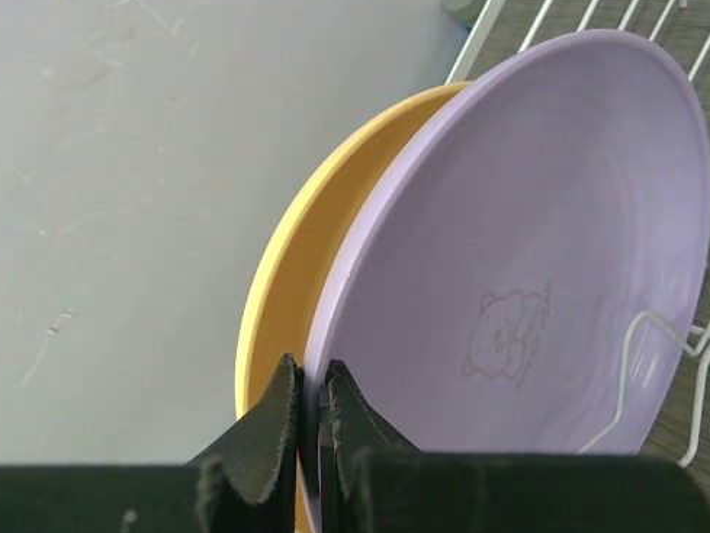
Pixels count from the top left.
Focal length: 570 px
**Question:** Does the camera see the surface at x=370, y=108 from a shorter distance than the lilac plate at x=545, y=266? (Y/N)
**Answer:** N

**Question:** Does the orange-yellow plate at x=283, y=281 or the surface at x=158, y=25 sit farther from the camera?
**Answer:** the surface at x=158, y=25

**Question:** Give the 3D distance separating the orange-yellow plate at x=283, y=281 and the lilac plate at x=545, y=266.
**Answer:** around 3.6 inches

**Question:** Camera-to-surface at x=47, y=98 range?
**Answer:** around 12.0 inches

